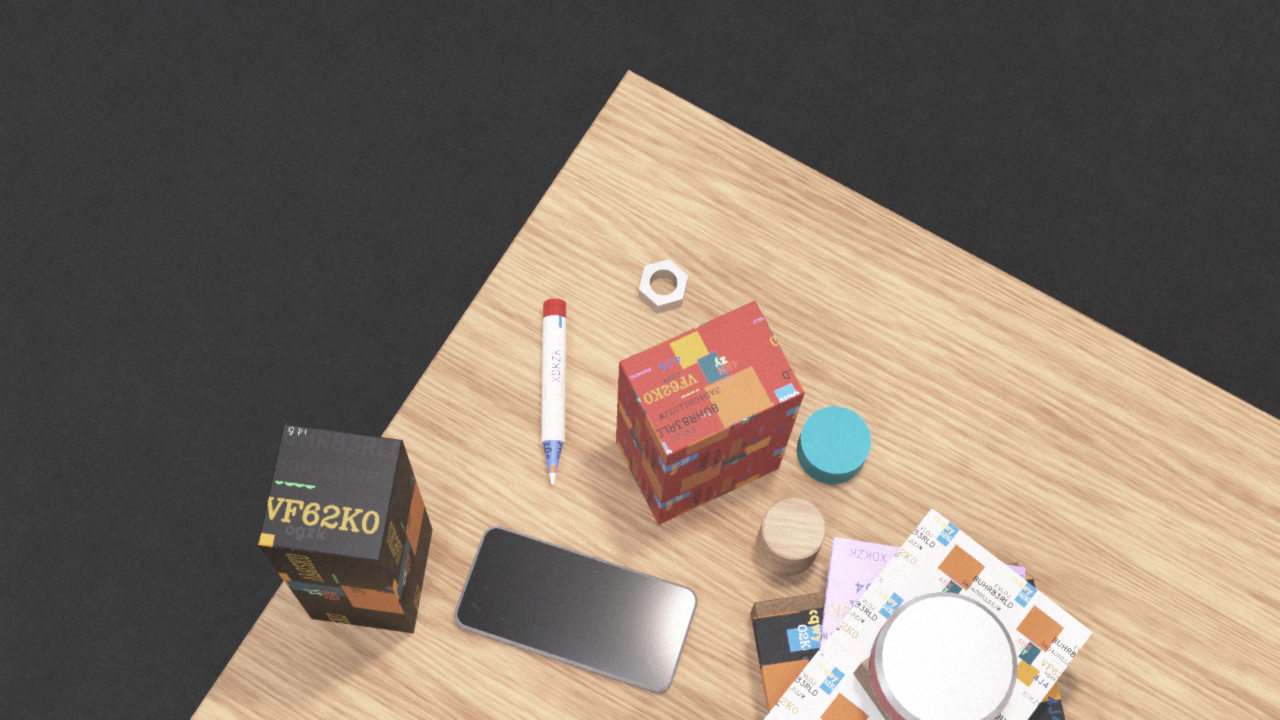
Tell me how far into the scene the cylinder @ 833,445 sits, measured from the camera.

125.5 cm

depth from camera for the can @ 943,660

107.5 cm

Which of these is closer to the viewer: the box @ 706,411 or the point at 1223,324?

the box @ 706,411

Which lies at a shorter distance from the camera: the point at 543,182 or the point at 396,478?

the point at 396,478

distance camera the point at 765,545

121.4 cm

Which of the point at 285,477 and the point at 814,582 is at the front, depth-wise?

the point at 285,477

From where this photo was taken, how far away is the point at 892,603?

116.2 cm

